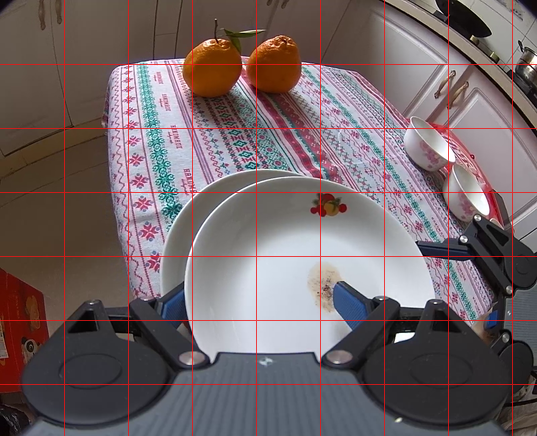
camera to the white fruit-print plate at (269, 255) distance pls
17.4 cm
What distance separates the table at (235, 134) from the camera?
27.9 cm
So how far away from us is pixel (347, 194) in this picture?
18.6 cm
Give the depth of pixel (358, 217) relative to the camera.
18.9 cm
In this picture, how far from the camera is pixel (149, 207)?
20.5 cm
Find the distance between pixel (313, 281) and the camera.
17.4 cm
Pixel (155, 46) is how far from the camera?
67.9 cm
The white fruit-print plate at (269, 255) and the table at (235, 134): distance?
17.0 cm
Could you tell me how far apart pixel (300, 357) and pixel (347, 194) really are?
14.9 cm
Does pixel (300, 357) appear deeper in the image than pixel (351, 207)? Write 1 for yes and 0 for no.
0
